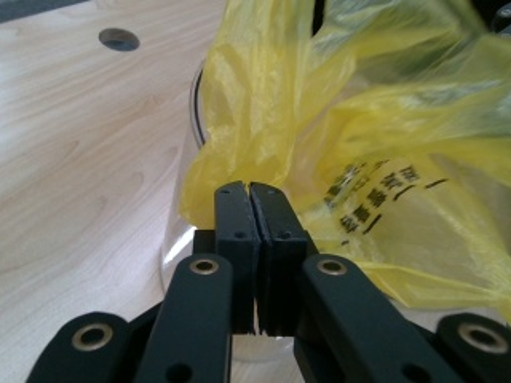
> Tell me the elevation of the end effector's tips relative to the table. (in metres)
0.161
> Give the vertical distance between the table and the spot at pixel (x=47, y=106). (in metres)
0.000
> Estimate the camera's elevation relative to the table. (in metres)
0.250
